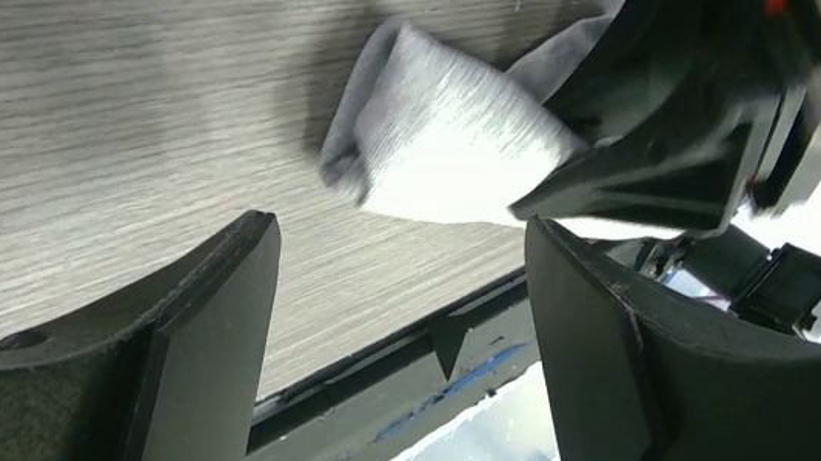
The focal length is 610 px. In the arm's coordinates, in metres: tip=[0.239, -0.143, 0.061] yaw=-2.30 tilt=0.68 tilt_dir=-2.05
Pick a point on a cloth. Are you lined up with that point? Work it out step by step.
Cloth: at (441, 136)
Going straight down, the gripper lands at: (293, 122)
Offset right in the picture ≈ 0.040 m
Offset up in the picture ≈ -0.012 m
Picture right, in the arm's axes = (cos(yaw), sin(yaw)) = (cos(-2.30), sin(-2.30)) = (-0.666, -0.746)
Picture up, in the arm's axes = (-sin(yaw), cos(yaw)) = (0.746, -0.666)
Move = offset right × picture right + offset up × picture up = 0.040 × (-0.666, -0.746) + (-0.012) × (0.746, -0.666) = (-0.036, -0.022) m
Target = tip + move = (0.239, -0.143) + (-0.036, -0.022) = (0.203, -0.165) m
Length of the move = √((-0.036)² + (-0.022)²) = 0.042 m
Lined up (within 0.02 m)? 0.042 ≥ 0.02, so no
